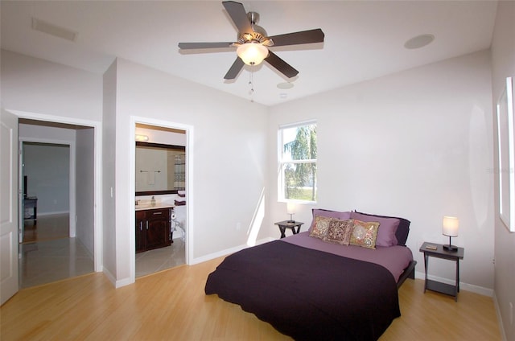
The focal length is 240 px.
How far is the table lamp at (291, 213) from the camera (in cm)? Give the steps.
Endpoints: (290, 202), (290, 222)
True size ≈ 38.4 cm
Apparent size = 222 - 202 = 20 px
Depth = focal length · true size / apparent size = 240 · 38.4 / 20 = 460.8 cm
